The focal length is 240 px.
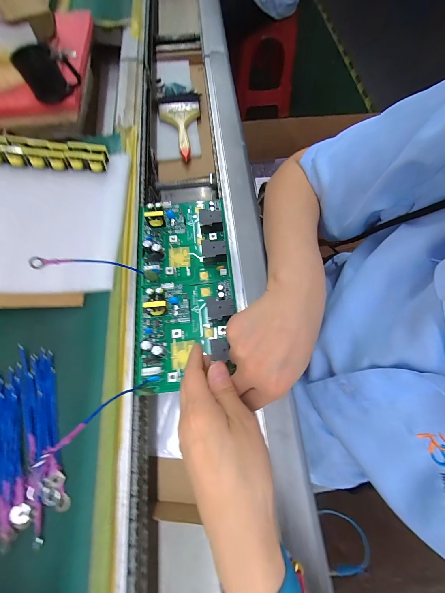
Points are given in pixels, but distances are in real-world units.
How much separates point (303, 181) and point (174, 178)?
365 millimetres

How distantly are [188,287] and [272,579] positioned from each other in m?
0.25

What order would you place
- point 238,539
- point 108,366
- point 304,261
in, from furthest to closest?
point 108,366 → point 304,261 → point 238,539

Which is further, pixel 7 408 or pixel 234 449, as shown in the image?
pixel 7 408

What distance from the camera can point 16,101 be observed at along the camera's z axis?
1.343 feet

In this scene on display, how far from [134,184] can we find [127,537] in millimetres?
422

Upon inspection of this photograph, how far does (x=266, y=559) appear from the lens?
0.14m

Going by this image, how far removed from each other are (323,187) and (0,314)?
400 millimetres

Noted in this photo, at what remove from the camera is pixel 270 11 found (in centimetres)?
115.3

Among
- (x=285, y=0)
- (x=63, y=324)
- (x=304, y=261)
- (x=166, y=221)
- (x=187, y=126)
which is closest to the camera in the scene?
(x=304, y=261)

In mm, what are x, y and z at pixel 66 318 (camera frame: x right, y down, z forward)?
(-187, 27, 289)

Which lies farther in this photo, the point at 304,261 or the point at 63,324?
the point at 63,324

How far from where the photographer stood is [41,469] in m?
0.23

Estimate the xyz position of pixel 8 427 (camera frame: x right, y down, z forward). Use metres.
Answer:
(-0.221, 0.135, 0.248)

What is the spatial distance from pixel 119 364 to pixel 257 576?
0.20 meters

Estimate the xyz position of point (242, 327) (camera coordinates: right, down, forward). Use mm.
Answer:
(17, 26, 206)

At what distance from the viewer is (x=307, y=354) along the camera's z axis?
20.1 cm

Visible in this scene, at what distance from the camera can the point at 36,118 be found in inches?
16.08

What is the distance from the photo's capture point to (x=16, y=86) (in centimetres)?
40.8

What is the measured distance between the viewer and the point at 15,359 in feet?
0.89

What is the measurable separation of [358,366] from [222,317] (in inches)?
5.52

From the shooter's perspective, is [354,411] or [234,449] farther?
[354,411]

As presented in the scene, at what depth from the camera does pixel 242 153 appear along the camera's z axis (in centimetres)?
38.2
